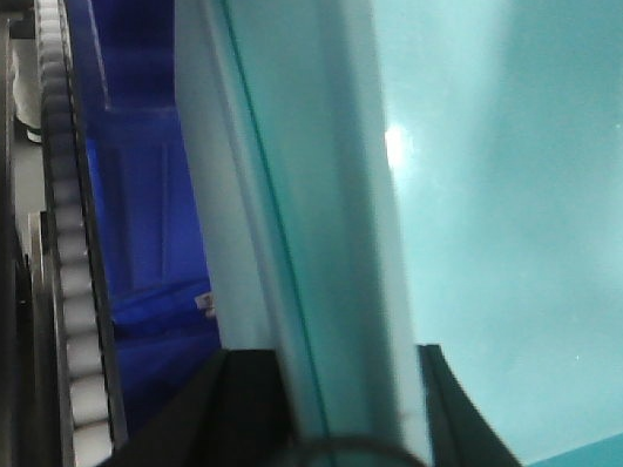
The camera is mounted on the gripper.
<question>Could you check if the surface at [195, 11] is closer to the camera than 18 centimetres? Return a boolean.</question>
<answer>true</answer>
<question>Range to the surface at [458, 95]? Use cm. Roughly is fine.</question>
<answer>around 19 centimetres</answer>
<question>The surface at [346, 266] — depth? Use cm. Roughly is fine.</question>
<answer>around 8 centimetres</answer>
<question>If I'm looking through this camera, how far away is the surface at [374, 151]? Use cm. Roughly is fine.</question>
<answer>around 7 centimetres</answer>
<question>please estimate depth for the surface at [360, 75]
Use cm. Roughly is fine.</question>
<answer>around 7 centimetres</answer>
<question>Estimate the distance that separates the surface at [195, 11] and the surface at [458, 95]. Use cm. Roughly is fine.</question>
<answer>around 10 centimetres</answer>
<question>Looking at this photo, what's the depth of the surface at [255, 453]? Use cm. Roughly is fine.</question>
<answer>around 8 centimetres</answer>
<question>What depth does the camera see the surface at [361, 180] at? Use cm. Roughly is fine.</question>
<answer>around 7 centimetres</answer>
